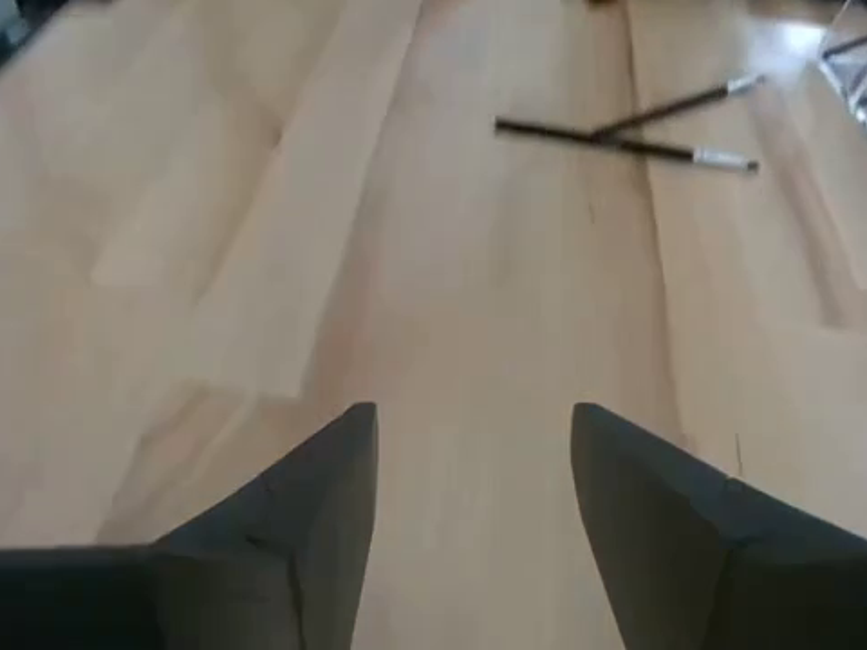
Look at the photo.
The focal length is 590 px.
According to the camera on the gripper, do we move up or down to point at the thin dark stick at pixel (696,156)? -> Up
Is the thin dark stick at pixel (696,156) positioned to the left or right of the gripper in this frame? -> Right
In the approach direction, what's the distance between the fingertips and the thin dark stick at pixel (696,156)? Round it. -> 23cm
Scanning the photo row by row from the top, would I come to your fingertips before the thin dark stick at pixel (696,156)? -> No
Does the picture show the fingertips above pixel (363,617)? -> Yes
